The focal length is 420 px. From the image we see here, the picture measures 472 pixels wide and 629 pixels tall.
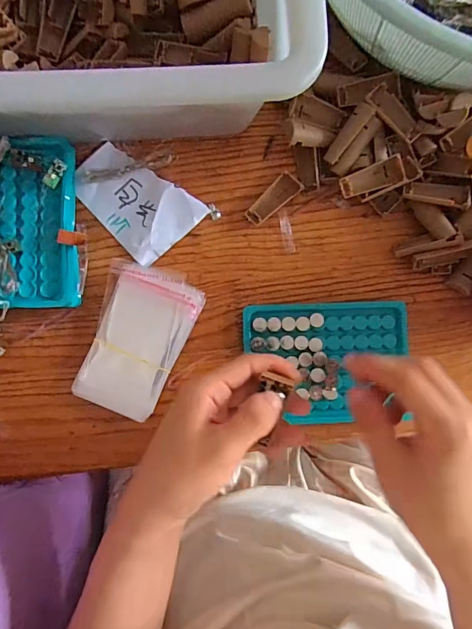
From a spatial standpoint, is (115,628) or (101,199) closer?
(115,628)

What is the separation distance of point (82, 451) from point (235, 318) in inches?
6.31

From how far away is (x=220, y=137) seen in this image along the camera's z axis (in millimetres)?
353

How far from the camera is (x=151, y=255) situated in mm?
341

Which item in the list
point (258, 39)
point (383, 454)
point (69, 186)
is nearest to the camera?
point (383, 454)

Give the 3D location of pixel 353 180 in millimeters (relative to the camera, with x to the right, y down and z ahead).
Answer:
(92, -105, 333)

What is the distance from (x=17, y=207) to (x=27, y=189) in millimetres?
15

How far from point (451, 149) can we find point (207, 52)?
0.202 meters

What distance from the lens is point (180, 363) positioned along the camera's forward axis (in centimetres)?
33.8

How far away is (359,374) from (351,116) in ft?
0.669

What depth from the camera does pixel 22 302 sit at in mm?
314

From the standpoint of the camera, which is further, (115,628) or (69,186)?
(69,186)

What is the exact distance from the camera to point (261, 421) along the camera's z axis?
0.776 ft

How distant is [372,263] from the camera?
352 mm

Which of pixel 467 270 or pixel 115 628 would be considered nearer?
pixel 115 628

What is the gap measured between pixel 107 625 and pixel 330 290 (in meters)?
0.272

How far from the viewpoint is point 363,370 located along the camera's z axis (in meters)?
0.252

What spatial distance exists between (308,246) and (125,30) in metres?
0.206

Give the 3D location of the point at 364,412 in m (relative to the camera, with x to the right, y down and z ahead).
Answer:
(0.077, 0.058, 0.251)

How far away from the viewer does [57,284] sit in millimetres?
320

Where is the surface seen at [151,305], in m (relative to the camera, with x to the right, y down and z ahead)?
(-0.066, -0.007, 0.332)

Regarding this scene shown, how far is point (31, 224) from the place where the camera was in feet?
1.051

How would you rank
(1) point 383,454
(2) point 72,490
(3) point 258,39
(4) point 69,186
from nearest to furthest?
(1) point 383,454, (3) point 258,39, (4) point 69,186, (2) point 72,490
